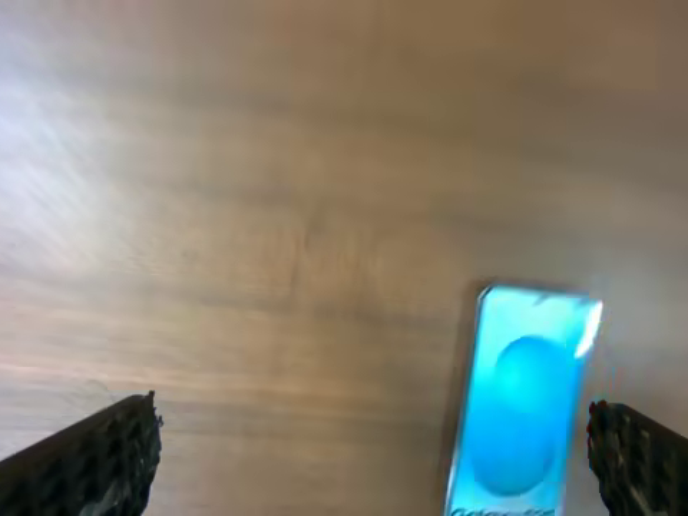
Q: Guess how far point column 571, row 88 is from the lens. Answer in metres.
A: Somewhere near 0.254 m.
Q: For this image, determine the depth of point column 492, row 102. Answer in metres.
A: Roughly 0.250 m.
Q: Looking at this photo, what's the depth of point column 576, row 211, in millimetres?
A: Depth: 261 mm.
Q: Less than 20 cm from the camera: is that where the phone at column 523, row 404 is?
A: no
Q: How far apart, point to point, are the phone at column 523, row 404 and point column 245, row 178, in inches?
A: 7.7 in or so.
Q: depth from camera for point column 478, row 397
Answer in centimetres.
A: It's about 25.4 cm away.
